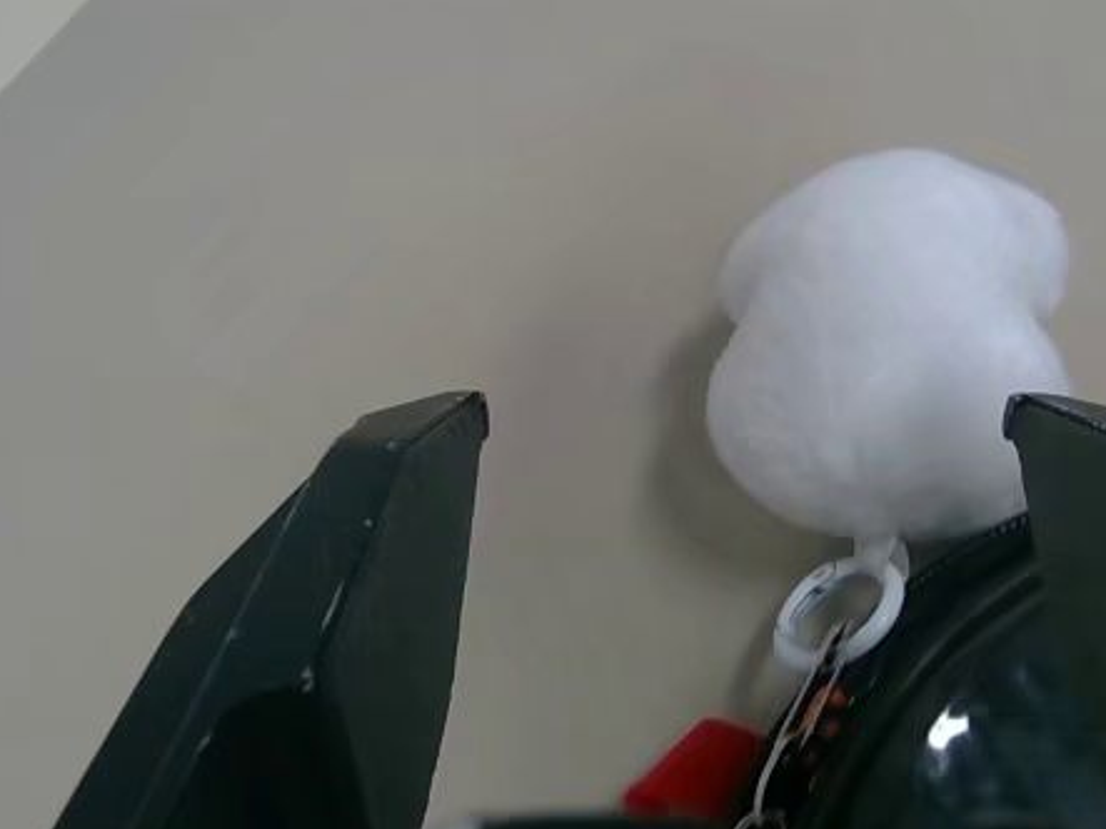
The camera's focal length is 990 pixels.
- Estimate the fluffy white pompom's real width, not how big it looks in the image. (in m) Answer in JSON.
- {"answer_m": 0.049}
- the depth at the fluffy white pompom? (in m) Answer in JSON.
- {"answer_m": 0.140}
